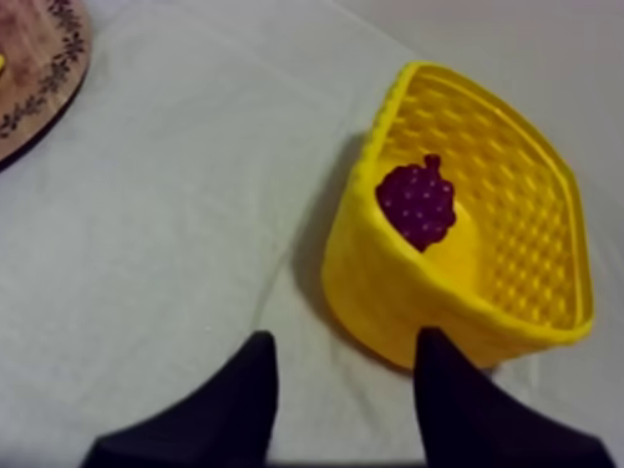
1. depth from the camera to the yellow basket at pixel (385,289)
25 centimeters.
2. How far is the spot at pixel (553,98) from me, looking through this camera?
55 centimeters.
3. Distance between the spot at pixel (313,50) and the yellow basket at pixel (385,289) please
31 centimeters.
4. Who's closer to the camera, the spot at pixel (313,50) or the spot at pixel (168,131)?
The spot at pixel (168,131).
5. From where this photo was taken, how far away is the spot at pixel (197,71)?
38 centimeters.
